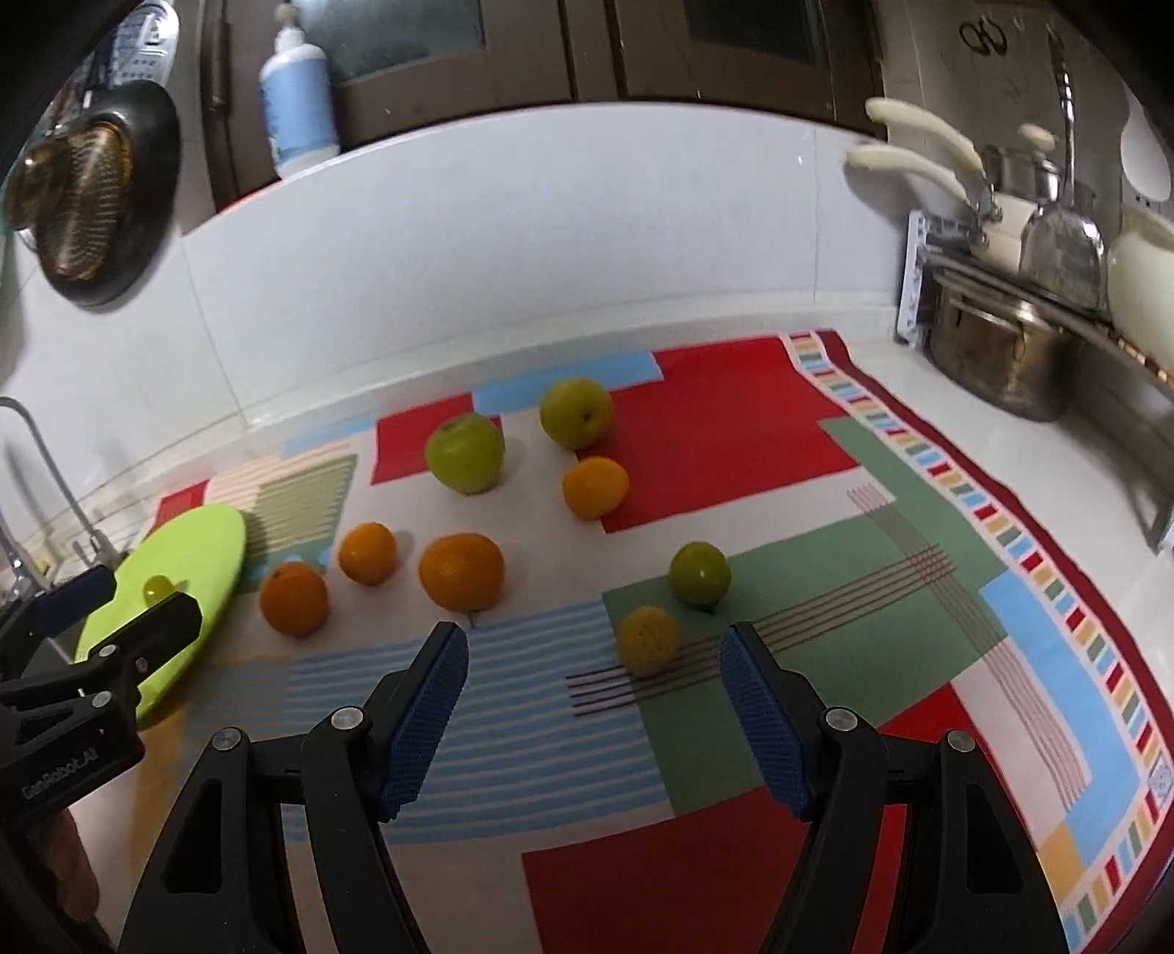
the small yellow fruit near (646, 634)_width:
25 mm
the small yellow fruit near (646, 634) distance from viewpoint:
168 mm
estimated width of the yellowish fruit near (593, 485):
36 mm
